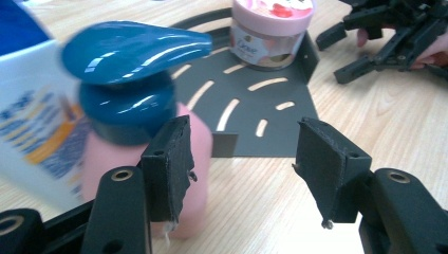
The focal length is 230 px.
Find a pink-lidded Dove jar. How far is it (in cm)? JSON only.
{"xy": [269, 21], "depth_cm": 24.0}
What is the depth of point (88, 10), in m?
0.35
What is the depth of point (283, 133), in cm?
24.2
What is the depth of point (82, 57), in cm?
7.5
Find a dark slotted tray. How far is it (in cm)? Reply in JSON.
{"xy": [230, 141], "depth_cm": 19.7}
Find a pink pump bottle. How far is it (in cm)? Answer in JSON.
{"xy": [120, 55], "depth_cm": 7.6}
